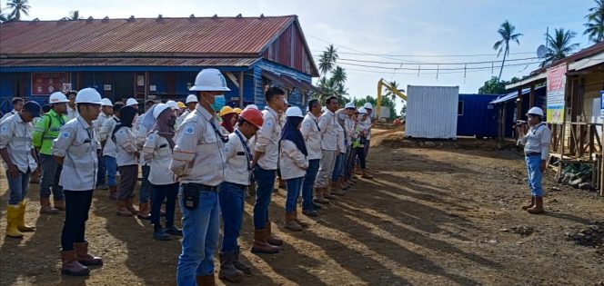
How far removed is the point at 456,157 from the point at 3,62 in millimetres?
18417

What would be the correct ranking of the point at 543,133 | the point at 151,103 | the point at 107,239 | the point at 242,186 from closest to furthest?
the point at 242,186 < the point at 107,239 < the point at 543,133 < the point at 151,103

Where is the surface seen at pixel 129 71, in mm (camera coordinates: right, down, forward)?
(-6416, -2675, 18625)

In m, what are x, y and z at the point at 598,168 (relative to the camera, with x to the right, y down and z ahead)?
(6.39, 0.55, 10.76)

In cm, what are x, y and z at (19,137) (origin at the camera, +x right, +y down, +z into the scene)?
(-354, -7, 627)

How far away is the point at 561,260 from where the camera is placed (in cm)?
577

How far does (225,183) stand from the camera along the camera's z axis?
4.80 meters

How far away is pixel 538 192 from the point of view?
27.4ft

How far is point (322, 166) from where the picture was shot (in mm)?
8719

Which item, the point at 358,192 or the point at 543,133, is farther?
the point at 358,192

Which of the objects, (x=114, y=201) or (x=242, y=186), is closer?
(x=242, y=186)

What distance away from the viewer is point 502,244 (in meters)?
6.39

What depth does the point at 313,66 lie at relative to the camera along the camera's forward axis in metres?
28.5

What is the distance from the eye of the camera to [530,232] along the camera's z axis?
23.2 ft

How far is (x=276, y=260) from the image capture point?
18.1ft

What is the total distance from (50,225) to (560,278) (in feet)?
20.8

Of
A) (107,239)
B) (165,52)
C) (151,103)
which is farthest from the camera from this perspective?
(165,52)

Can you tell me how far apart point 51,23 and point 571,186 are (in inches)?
980

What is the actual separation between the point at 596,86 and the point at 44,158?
44.6 ft

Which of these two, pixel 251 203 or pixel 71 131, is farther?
pixel 251 203

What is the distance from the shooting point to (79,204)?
4.96m

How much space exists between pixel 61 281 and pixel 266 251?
211 centimetres

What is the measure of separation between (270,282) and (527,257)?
10.2 feet
